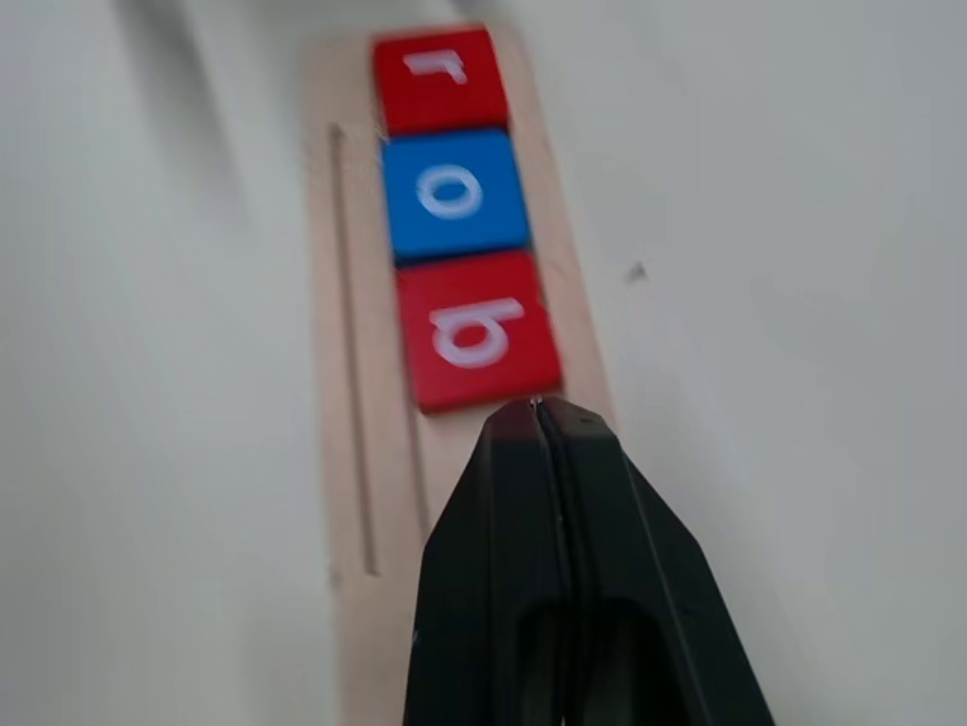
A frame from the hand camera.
What's the depth to the small blue tile @ (455, 197) (inches)? No need to be exact.
6in
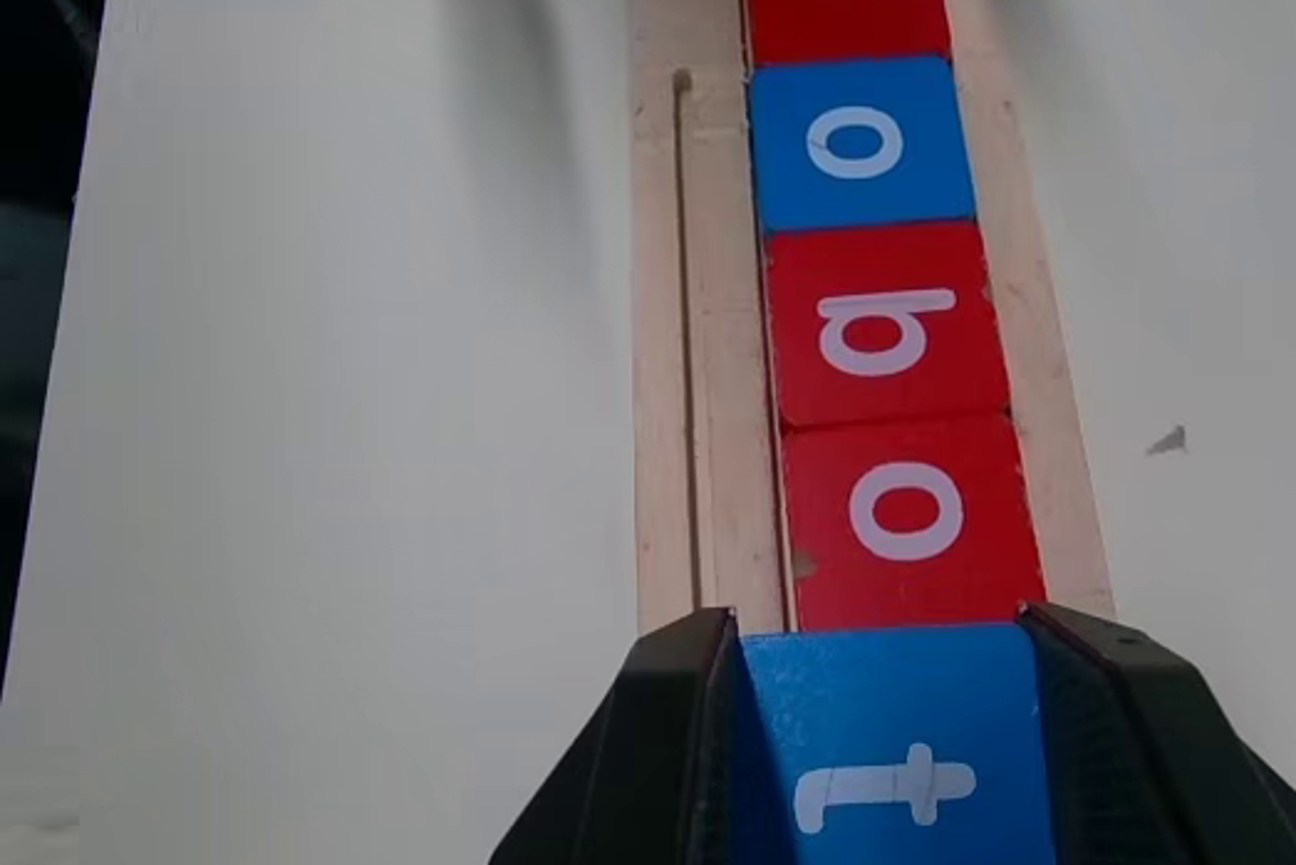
What's the depth to the small blue tile @ (928, 187) (inches)? No need to be exact.
5in
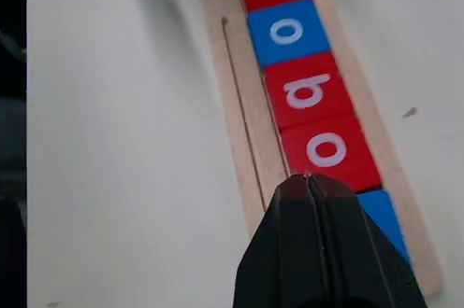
What's the depth to the small blue tile @ (286, 31) (inches)? No need to be exact.
6in
